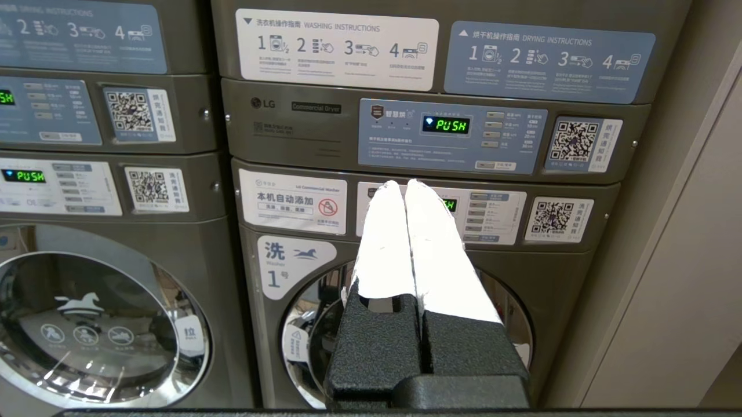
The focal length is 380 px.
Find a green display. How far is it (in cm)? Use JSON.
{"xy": [21, 174], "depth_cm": 64.7}
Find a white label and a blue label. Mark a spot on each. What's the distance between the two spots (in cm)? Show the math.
White label: at (302, 47), depth ≈ 53.4 cm
Blue label: at (519, 61), depth ≈ 52.6 cm
Difference in the image plane ≈ 30.4 cm
Depth difference = 53.4 − 52.6 = 0.8 cm
Distance = √(difference in the image plane² + depth difference²) = √(30.4² + 0.8²) = 30.4 cm
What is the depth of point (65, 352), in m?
0.864
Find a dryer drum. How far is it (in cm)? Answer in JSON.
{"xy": [315, 308], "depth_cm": 76.1}
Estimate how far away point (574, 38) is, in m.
0.513
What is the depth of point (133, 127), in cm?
61.9
